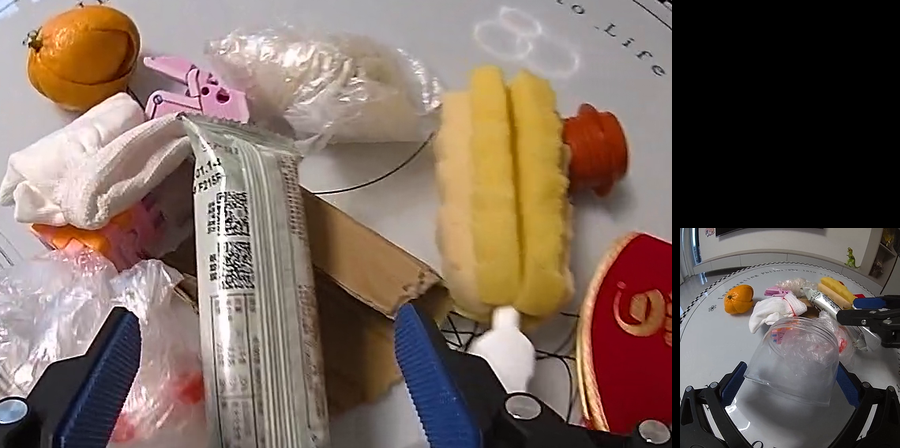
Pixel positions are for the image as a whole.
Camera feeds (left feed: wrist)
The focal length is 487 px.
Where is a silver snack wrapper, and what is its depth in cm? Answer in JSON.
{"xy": [259, 315], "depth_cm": 12.9}
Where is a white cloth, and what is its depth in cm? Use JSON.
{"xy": [85, 173], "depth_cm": 15.3}
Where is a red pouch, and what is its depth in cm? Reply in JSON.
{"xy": [653, 331], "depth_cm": 13.1}
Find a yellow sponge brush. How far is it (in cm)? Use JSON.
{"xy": [504, 197], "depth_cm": 15.0}
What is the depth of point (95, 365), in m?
0.088
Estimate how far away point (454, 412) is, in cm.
7.6
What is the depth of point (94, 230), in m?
0.164
